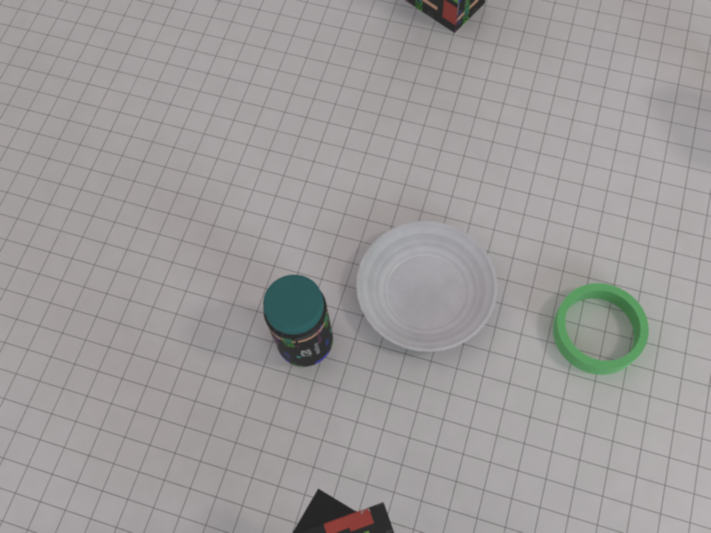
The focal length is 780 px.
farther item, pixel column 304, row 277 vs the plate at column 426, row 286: plate at column 426, row 286
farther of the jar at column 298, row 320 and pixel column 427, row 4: pixel column 427, row 4
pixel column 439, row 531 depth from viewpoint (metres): 0.753
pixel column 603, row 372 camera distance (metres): 0.799
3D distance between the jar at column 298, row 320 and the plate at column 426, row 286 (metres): 0.188
